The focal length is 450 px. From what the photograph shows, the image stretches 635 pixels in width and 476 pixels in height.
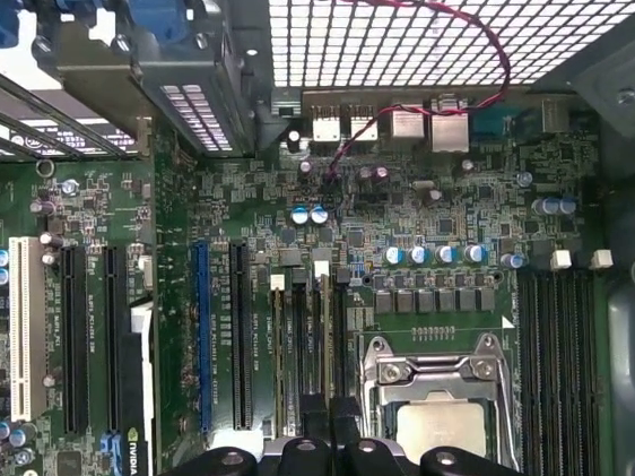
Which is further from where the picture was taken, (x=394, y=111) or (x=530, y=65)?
(x=394, y=111)

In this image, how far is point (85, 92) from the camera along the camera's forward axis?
12.7 centimetres

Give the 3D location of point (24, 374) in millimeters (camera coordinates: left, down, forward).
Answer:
(135, 63, 198)

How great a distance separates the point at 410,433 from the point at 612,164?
16.6cm

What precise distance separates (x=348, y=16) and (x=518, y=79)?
0.096 meters

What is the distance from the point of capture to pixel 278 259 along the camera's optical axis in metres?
0.222

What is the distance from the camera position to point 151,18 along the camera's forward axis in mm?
104

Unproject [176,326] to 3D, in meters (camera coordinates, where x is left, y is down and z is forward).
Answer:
(0.055, 0.034, 0.171)

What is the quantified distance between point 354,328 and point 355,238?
0.045 m

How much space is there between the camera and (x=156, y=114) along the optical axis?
0.152 metres

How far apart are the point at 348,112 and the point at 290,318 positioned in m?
0.103

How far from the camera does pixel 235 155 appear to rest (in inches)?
8.66

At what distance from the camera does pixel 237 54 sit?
151 millimetres

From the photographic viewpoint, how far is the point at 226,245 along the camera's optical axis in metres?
0.221

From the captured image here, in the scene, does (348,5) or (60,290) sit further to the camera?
(60,290)

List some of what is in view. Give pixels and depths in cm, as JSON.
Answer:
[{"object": "CPU socket", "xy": [443, 413], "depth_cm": 21.8}, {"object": "green motherboard", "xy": [448, 209], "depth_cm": 23.0}]

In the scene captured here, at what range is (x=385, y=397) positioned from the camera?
218 mm

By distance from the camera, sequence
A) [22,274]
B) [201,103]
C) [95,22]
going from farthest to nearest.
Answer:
[22,274] > [201,103] > [95,22]
